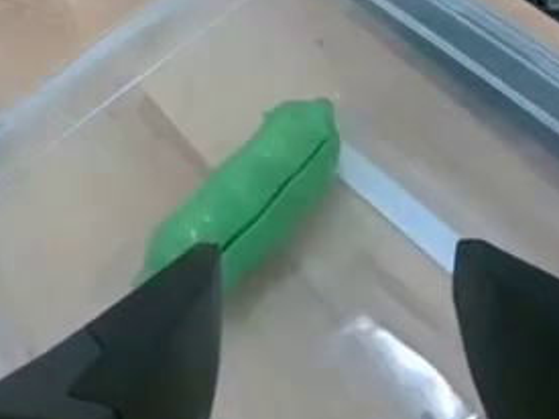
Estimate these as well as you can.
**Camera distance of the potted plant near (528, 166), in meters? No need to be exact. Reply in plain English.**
I can't spot any potted plant.

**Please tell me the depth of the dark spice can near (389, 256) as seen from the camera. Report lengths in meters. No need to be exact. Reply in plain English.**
I can't see the dark spice can here.

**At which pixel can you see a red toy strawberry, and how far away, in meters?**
I can't find the red toy strawberry in this picture.

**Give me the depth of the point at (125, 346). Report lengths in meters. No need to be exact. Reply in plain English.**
In this image, the depth of the point at (125, 346) is roughly 0.07 metres.

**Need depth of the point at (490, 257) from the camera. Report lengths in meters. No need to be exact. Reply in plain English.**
The point at (490, 257) has a depth from the camera of 0.10 metres.

